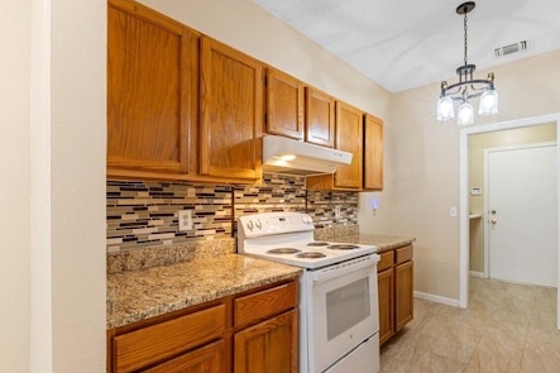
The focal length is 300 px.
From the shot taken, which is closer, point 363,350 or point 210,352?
point 210,352

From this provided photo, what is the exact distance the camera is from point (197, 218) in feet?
6.09

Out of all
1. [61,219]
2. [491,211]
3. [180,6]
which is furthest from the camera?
[491,211]

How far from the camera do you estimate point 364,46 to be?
281 cm

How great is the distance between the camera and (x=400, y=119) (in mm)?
3878

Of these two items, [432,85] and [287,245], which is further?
[432,85]

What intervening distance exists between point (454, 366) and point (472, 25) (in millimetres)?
2611

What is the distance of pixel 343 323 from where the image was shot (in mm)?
1766

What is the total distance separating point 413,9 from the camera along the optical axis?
7.40 feet

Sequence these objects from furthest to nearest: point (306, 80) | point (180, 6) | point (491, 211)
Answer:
point (491, 211), point (306, 80), point (180, 6)

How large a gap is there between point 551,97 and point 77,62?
3727mm

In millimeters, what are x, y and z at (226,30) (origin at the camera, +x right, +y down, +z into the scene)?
(-354, -1029, 2063)

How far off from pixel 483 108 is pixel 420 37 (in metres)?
0.88

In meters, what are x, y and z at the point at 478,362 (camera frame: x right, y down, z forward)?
(1.48, 1.31, 2.22)

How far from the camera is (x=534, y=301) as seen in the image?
3.51 m

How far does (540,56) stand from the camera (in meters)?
2.94

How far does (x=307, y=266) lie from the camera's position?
1589 mm

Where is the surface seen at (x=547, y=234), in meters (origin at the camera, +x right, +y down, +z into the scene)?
(3.58, 0.65, 4.05)

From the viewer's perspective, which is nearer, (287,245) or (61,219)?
(61,219)

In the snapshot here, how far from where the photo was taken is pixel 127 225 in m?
1.54

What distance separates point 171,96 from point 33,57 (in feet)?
1.67

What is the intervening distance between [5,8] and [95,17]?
0.42 meters

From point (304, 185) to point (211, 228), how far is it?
1017mm
